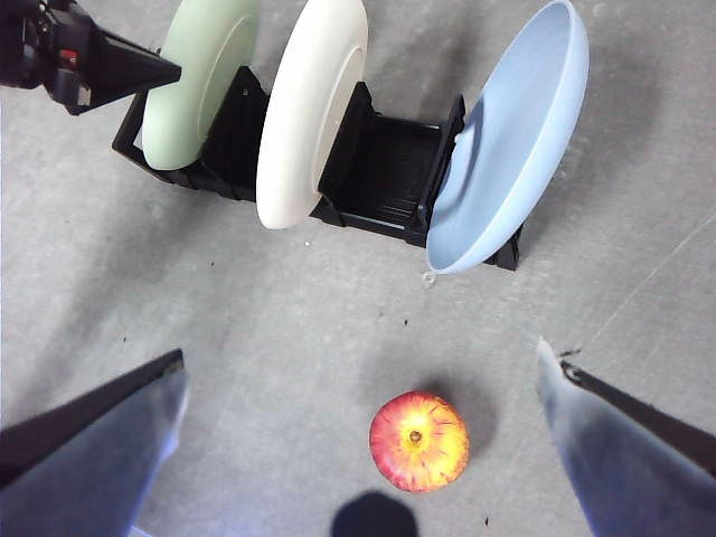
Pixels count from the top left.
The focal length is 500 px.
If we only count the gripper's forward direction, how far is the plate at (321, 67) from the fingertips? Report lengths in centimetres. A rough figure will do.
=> 24cm
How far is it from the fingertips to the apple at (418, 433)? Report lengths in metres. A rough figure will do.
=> 0.25m
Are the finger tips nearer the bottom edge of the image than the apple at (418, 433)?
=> no
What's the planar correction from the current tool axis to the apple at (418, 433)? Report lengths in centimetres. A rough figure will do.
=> right by 4cm, down by 17cm
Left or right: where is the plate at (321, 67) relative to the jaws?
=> left
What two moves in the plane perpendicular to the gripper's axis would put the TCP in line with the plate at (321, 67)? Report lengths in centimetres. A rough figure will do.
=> left by 3cm, up by 7cm
